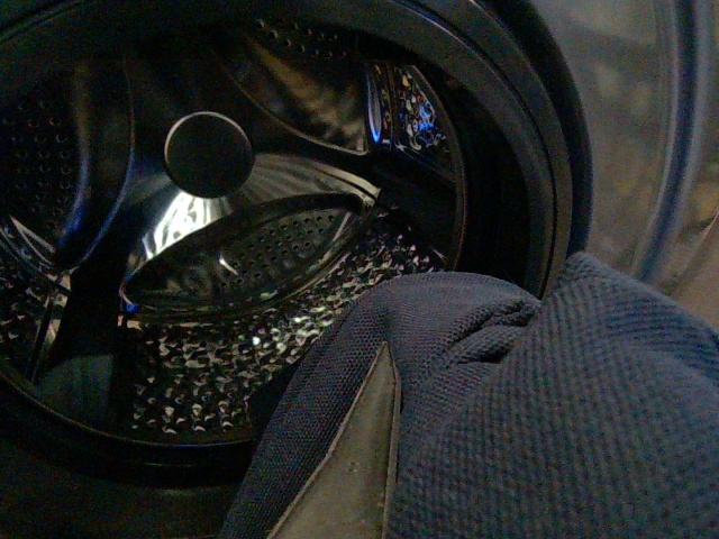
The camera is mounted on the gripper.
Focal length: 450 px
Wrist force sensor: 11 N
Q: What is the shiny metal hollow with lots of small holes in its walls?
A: It is the drum of a washing machine or dryer.
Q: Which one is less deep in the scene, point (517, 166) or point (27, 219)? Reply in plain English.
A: The nearer to the camera, of point (517, 166) and point (27, 219), is point (517, 166).
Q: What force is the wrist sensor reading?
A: The wrist force sensor reads 11 N.
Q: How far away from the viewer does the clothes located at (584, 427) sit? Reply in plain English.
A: The depth at the clothes located at (584, 427) is 5.8 centimetres.
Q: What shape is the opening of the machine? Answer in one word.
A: round
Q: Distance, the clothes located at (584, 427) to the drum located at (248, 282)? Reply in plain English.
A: Straight-line distance, the clothes located at (584, 427) to the drum located at (248, 282): 65.0 centimetres.
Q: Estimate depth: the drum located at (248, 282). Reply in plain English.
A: The distance between the lens and the drum located at (248, 282) is 67.7 centimetres.
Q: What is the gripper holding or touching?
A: a dark blue textured cloth
